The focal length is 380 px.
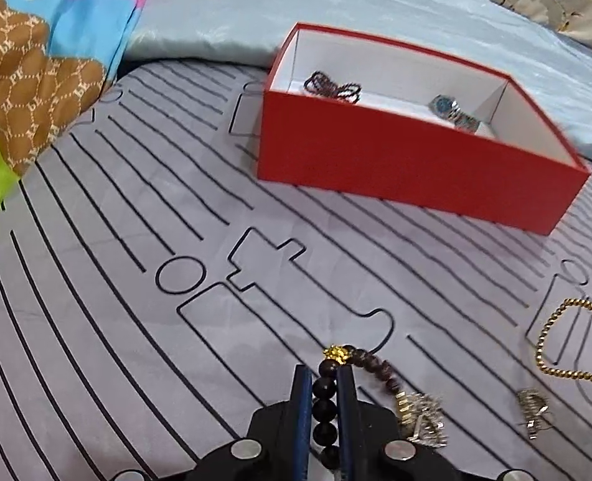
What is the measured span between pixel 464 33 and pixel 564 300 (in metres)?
0.56

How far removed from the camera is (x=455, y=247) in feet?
0.74

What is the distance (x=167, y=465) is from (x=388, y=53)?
37.3cm

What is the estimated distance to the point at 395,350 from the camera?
0.17 m

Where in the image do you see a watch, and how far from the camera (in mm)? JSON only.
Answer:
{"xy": [454, 112], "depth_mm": 350}

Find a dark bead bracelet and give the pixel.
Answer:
(373,361)

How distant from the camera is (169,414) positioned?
14.0 centimetres

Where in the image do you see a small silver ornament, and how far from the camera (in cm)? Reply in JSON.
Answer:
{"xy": [535, 407], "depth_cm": 15.5}

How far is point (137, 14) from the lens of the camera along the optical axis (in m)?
0.38

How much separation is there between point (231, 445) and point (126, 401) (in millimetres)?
88

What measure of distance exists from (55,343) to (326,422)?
13.3 centimetres

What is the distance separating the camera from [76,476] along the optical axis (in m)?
0.11

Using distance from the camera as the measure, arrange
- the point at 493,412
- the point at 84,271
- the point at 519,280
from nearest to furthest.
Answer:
the point at 493,412 < the point at 84,271 < the point at 519,280

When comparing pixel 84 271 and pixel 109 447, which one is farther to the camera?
pixel 84 271

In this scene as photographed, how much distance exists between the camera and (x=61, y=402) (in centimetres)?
13.4

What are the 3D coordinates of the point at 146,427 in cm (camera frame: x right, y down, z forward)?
(-6.3, 7.5, 13.4)

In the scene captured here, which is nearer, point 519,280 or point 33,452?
point 33,452

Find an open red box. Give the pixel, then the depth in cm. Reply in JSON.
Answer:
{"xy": [404, 168], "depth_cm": 22.8}

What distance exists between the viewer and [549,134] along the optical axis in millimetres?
260

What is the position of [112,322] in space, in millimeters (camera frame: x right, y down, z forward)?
(-88, 37, 165)

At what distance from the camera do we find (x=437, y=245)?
0.738ft
